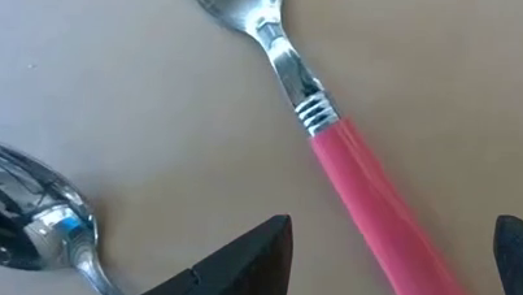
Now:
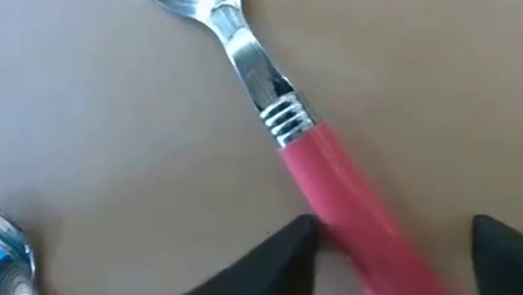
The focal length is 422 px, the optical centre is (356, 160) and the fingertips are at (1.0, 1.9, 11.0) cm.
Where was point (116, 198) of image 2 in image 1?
[169, 179]
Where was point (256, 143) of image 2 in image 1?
[288, 134]
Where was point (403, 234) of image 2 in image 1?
[414, 216]
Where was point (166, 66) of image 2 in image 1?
[217, 70]
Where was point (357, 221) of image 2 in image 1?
[373, 203]
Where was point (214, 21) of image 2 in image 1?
[259, 33]
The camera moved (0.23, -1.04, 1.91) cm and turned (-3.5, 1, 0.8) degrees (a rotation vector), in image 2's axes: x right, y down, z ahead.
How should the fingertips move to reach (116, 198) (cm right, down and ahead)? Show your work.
In image 1: (169, 179)
Lens distortion: small
Corrected for the turn = (169, 179) rotated by (3.5, -1, -0.8) degrees = (160, 156)
Parallax in x = 160 - 116 = 44 px
Pixels from centre = 160 - 356 = -196 px
Depth = (focal length * move right - pixels from centre * move ahead) / parallax = (422 * 0.23 - (-196) * 1.91) / 44 = (97.06 - (-374.36)) / 44 = 471.42 / 44 = 10.7 cm
Right of the camera = (x - centre x) * depth / focal length = (116 - 356) * 10.7 / 422 = -6.1 cm
Down from the camera = (y - centre y) * depth / focal length = (198 - 160) * 10.7 / 422 = 1.0 cm
Offset = (right, down, depth) - fingertips = (-6.1, 1.0, 10.7) - (1.0, 1.9, 11.0) = (-7.1, -0.9, -0.3) cm
Is that point where the fingertips would close? no
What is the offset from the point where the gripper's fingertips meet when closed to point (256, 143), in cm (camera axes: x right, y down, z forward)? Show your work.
In image 1: (288, 134)
Lens distortion: small
Corrected for the turn = (288, 134) rotated by (3.5, -1, -0.8) degrees = (279, 109)
Parallax in y = 109 - 143 = -34 px
Pixels from centre = 109 - 160 = -51 px
Depth = (focal length * move down - pixels from centre * move ahead) / parallax = (422 * (-1.04) - (-51) * 1.91) / (-34) = (-438.88 - (-97.41)) / (-34) = -341.47 / (-34) = 10.0 cm
Right of the camera = (x - centre x) * depth / focal length = (256 - 356) * 10.0 / 422 = -2.4 cm
Down from the camera = (y - centre y) * depth / focal length = (143 - 160) * 10.0 / 422 = -0.4 cm
Offset = (right, down, depth) - fingertips = (-2.4, -0.4, 10.0) - (1.0, 1.9, 11.0) = (-3.4, -2.3, -1.0) cm
Is that point where the fingertips would close? no
